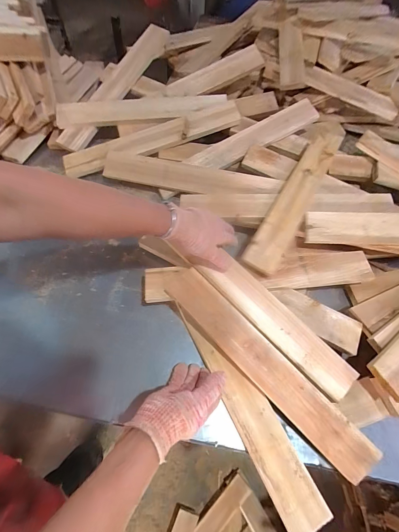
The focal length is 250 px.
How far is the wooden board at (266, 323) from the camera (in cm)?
47.4
